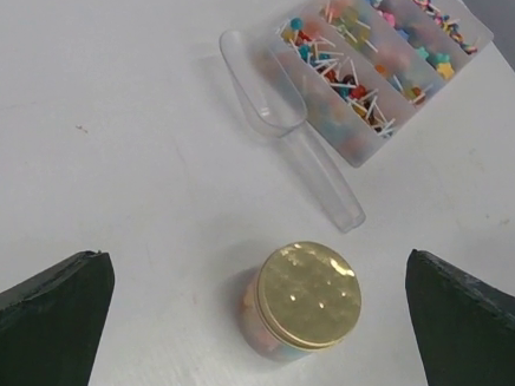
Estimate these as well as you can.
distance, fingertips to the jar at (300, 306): 244 mm
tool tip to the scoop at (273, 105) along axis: 349 mm
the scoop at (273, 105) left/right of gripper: right
